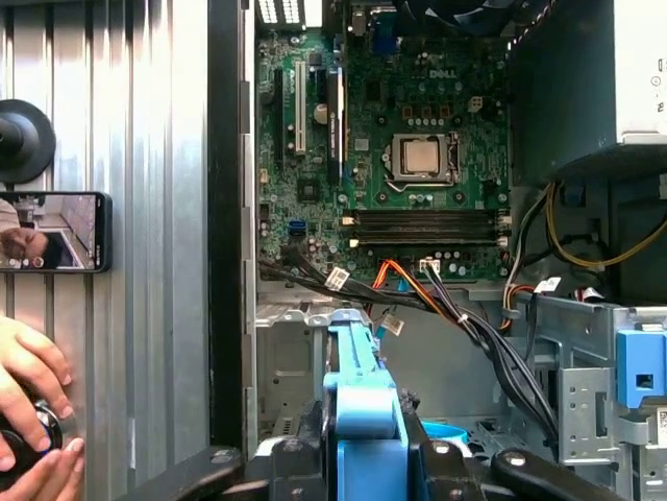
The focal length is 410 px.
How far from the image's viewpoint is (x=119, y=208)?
0.410 m

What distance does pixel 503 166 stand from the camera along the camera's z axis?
404mm

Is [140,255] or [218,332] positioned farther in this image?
[140,255]

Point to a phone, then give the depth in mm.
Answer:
(52,231), 397 mm

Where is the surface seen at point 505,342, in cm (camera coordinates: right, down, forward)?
(14.0, 7.1, 33.3)

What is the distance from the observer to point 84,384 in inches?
16.13

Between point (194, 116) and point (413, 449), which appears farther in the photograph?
point (194, 116)

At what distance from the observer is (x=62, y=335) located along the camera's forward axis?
409 millimetres

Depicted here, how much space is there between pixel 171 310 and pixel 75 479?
0.187 m

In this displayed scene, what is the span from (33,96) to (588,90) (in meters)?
0.501

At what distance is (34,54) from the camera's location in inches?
16.22

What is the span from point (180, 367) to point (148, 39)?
332mm

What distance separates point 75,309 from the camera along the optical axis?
0.410 metres

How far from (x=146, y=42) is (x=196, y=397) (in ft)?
1.182

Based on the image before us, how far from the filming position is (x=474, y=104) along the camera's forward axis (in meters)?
0.395

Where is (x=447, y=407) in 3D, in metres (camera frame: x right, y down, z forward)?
(0.117, 0.156, 0.420)

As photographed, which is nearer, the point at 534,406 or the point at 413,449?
the point at 413,449

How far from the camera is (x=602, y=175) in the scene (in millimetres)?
372
